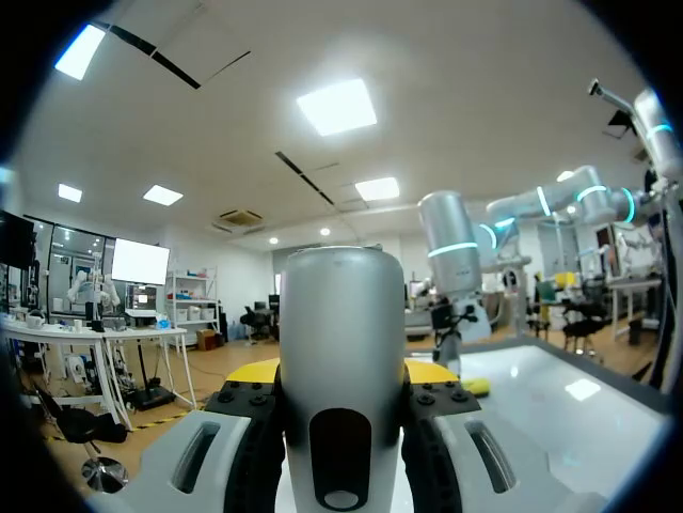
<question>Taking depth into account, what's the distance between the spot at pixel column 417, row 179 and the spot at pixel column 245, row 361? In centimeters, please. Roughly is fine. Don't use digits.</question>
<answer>Three hundred eighty-seven centimetres</answer>
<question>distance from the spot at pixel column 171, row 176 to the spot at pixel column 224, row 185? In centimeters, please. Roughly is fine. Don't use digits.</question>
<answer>Eighty-six centimetres</answer>
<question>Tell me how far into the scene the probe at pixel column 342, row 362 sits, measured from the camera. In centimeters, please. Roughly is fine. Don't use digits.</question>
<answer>Seven centimetres</answer>
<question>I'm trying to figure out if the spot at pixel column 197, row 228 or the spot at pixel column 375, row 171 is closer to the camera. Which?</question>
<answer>The spot at pixel column 375, row 171</answer>
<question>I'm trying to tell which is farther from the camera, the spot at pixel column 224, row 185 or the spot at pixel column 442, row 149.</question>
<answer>The spot at pixel column 224, row 185</answer>
